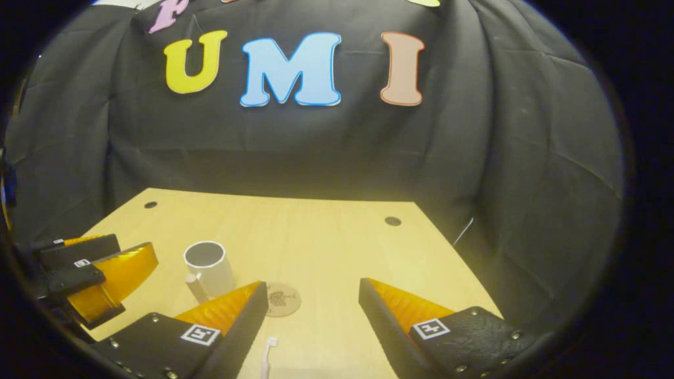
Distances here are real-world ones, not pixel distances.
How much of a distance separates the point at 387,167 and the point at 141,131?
1052 millimetres

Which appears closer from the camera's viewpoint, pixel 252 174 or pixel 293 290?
pixel 293 290

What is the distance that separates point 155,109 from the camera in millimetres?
573

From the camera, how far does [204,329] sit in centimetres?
5.9

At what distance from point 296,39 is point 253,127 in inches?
15.34

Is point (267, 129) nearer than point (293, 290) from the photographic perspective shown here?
No

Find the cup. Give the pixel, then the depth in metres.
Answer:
[208, 267], 0.238 metres

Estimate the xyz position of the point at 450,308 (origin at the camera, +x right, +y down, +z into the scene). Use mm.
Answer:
(221, 246, 291)

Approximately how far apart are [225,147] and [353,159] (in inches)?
18.24

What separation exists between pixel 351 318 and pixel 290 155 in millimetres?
583

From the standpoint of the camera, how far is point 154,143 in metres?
0.624

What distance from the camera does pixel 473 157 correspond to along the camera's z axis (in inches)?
26.29

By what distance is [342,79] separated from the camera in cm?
59.5

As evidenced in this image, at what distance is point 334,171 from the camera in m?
0.717

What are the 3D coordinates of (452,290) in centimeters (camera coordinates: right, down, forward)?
(24.5, 23.1, 33.8)

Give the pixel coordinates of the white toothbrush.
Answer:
(265, 372)

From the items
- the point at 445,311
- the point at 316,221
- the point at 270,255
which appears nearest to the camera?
the point at 445,311

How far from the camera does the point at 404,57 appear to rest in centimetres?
55.3

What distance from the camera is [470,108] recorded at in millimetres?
602

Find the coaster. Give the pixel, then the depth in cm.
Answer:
(284, 299), 29.1 cm
